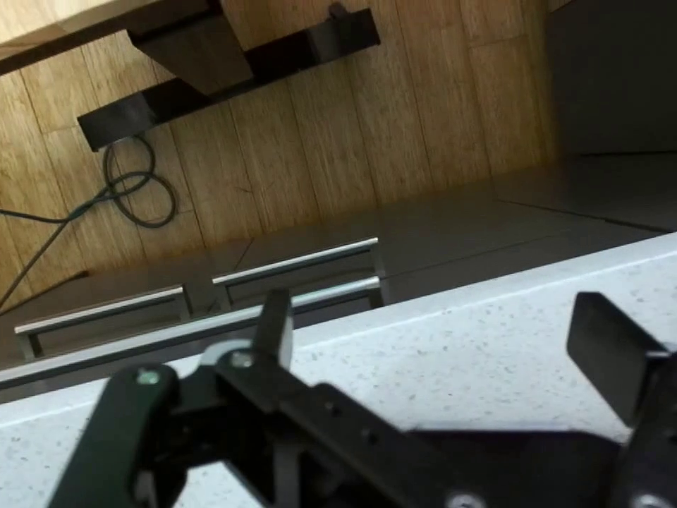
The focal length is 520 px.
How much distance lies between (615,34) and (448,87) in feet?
1.184

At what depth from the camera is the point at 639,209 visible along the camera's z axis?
49.6 centimetres

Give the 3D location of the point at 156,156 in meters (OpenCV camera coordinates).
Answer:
(-0.404, -0.216, 1.141)

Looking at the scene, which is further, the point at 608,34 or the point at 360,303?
the point at 608,34

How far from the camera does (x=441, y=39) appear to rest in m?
1.132

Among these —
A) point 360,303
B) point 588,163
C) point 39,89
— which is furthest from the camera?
point 39,89

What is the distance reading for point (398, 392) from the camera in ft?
1.001

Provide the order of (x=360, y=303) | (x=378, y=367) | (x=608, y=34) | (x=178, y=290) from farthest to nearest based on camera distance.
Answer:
(x=608, y=34) → (x=178, y=290) → (x=360, y=303) → (x=378, y=367)

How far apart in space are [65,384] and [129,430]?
29.6 centimetres

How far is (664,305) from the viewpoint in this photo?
30.7 cm

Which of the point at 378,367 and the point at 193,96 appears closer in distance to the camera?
the point at 378,367

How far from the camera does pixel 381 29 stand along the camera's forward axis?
1.123 metres

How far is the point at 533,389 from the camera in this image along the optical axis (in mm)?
310

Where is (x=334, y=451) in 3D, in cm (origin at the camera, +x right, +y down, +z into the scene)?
(-0.1, 3.1, 8.1)

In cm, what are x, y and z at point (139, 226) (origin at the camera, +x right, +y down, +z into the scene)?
(-45.1, -6.3, 116.5)

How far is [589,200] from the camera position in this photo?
23.93 inches

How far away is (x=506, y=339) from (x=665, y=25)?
0.678 m

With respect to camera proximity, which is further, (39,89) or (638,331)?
(39,89)

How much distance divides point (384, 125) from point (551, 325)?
917mm

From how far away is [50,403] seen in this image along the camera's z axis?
0.300 m

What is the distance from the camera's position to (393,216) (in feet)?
2.992

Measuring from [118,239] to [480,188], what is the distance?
31.25 inches

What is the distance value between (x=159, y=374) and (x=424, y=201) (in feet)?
3.078
